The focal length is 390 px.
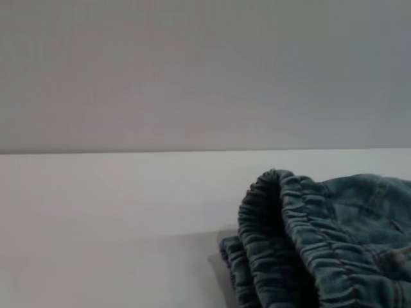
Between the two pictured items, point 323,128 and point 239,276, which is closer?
point 239,276

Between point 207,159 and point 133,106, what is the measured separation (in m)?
0.101

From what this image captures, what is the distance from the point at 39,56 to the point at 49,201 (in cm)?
12.2

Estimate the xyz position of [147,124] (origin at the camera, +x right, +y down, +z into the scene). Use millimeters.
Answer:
(-55, -31, 400)

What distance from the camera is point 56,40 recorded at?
12.93 inches

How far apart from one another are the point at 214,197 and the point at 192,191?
0.021 metres

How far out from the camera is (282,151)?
1.541ft

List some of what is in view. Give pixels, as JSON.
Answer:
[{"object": "puckered waist", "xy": [290, 243]}]

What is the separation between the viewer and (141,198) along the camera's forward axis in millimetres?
353

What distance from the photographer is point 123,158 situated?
0.405 m

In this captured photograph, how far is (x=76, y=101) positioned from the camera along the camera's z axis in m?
0.365

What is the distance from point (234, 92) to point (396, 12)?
0.187 meters

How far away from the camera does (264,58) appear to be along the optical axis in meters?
0.392

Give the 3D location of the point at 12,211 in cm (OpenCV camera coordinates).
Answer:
(-14.9, 4.5, 31.3)

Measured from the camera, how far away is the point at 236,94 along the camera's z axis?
40.7 cm

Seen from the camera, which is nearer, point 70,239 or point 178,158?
point 70,239

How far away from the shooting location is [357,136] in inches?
19.48

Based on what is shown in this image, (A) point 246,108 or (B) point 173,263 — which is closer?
(B) point 173,263
